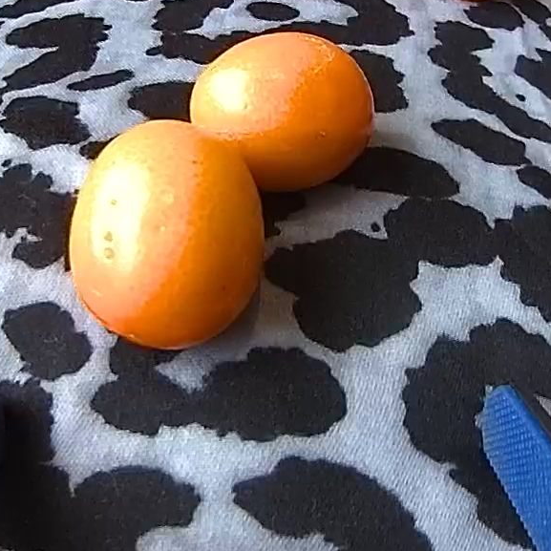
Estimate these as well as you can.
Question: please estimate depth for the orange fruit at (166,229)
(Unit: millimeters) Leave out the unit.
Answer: 98

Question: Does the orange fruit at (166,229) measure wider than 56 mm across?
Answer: Nope.

